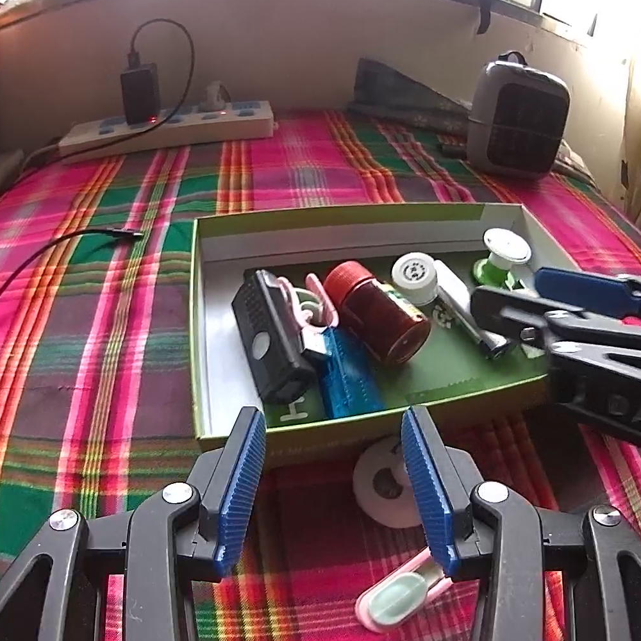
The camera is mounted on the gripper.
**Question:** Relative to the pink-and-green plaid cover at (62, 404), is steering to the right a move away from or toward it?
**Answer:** away from

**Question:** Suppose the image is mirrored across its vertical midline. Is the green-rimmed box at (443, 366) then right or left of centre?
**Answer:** left

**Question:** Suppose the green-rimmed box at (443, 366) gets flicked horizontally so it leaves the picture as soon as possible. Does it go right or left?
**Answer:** right

